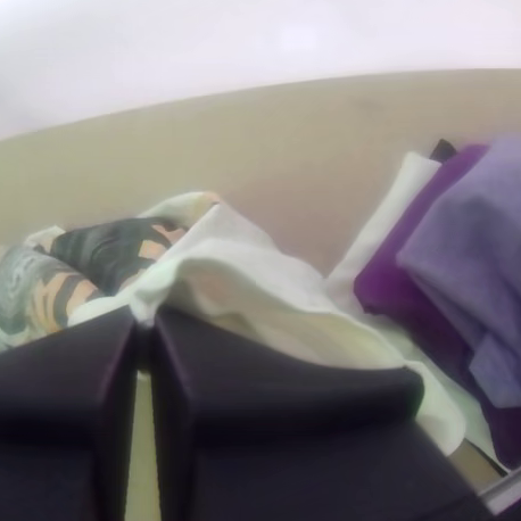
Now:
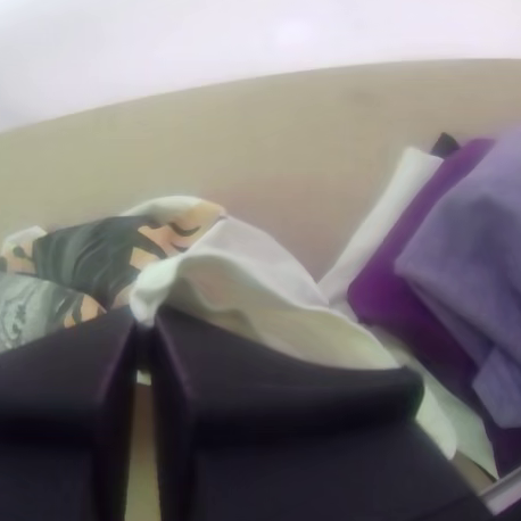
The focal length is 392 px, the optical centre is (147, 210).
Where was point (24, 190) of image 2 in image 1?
[41, 191]
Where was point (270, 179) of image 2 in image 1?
[280, 181]
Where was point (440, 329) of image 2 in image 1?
[439, 316]
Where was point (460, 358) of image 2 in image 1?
[456, 344]
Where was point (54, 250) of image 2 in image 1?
[73, 245]
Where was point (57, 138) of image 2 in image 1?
[74, 141]
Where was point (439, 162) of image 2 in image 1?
[437, 166]
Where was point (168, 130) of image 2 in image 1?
[183, 134]
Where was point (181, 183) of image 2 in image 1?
[196, 185]
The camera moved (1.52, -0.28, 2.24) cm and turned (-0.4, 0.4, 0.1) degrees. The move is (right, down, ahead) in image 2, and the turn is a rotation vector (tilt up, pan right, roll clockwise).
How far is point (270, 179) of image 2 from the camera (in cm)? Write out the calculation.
In image 1: (280, 181)
Lens distortion: too large to triangulate
Estimated depth: about 35.6 cm
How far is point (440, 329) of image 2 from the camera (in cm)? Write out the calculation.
In image 1: (439, 316)
Lens distortion: too large to triangulate
Estimated depth: about 17.3 cm
